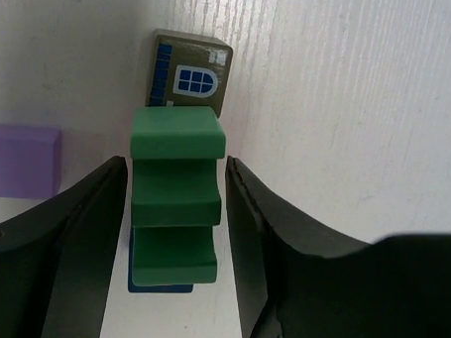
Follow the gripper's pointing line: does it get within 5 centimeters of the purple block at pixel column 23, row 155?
no
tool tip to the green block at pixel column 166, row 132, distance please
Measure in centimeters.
I'd put it at 3.0 centimeters.
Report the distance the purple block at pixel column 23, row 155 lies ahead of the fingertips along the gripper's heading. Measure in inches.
Looks like 0.5 inches.
